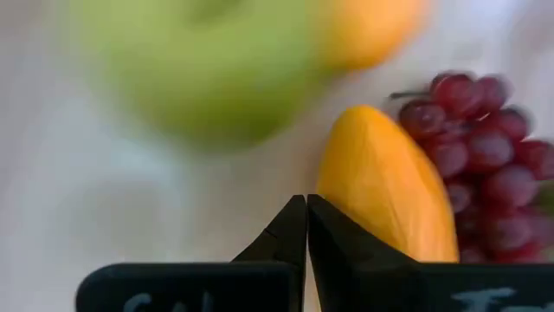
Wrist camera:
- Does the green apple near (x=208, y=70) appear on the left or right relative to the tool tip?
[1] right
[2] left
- 2
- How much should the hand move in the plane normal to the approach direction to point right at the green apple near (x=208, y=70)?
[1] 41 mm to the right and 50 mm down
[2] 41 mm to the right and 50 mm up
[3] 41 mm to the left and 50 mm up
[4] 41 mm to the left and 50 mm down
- 3
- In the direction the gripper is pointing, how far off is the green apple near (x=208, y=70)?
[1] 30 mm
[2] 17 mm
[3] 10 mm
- 1
